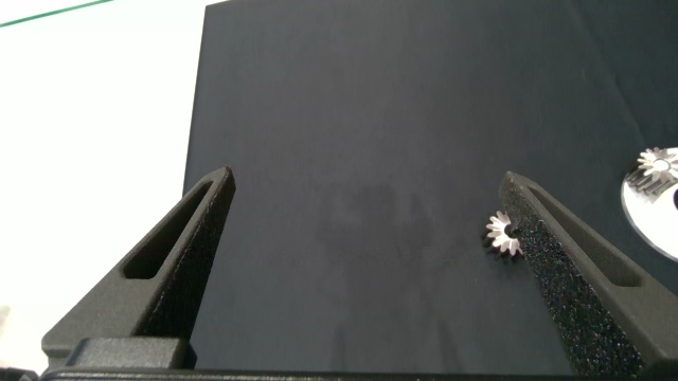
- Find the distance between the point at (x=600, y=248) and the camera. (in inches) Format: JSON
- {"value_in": 3.5}
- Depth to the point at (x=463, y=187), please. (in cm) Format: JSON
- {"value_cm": 41.6}
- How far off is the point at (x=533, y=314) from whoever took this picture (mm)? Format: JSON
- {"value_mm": 345}
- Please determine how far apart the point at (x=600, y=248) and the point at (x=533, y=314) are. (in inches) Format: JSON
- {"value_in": 12.1}
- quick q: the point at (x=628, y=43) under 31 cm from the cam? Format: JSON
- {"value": false}
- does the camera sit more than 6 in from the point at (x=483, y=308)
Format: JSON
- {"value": true}
